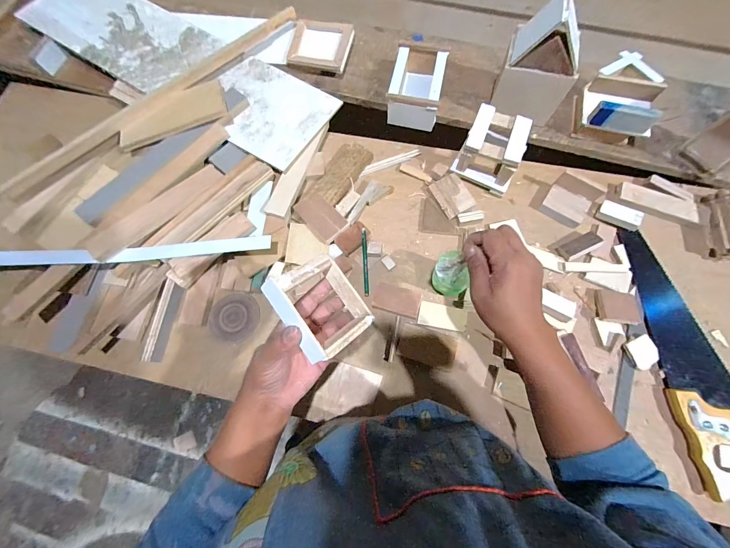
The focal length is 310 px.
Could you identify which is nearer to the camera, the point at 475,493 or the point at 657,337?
the point at 475,493

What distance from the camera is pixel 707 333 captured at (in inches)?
19.10

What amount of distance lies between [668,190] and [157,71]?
1.01m

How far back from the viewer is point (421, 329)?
1.645ft

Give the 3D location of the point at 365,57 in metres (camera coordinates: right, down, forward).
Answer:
(0.002, -0.471, 0.669)

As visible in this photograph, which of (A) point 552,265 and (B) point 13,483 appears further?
(B) point 13,483

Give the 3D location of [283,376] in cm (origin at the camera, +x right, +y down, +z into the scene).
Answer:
(-8.6, 10.9, 32.7)

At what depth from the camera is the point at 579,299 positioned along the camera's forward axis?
51.1 cm

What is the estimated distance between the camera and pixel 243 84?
2.024ft

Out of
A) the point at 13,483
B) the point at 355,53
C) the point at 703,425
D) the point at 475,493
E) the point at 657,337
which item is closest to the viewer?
the point at 475,493

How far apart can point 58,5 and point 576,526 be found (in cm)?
118.3

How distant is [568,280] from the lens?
0.52 m

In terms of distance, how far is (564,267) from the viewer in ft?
1.72

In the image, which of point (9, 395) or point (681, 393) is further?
point (9, 395)

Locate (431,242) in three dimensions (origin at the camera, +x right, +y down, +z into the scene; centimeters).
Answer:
(12.0, -5.6, 55.4)

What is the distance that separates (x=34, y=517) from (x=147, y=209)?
1.44 m

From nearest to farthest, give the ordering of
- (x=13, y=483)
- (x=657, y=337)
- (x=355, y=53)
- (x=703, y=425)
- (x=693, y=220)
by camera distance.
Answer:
(x=703, y=425)
(x=657, y=337)
(x=693, y=220)
(x=355, y=53)
(x=13, y=483)

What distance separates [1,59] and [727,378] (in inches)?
56.90

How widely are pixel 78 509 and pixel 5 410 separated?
0.50 meters

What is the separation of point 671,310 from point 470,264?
415 mm

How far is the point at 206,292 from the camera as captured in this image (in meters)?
0.53

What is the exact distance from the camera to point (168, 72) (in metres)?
0.62

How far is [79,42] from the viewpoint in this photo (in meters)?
0.63
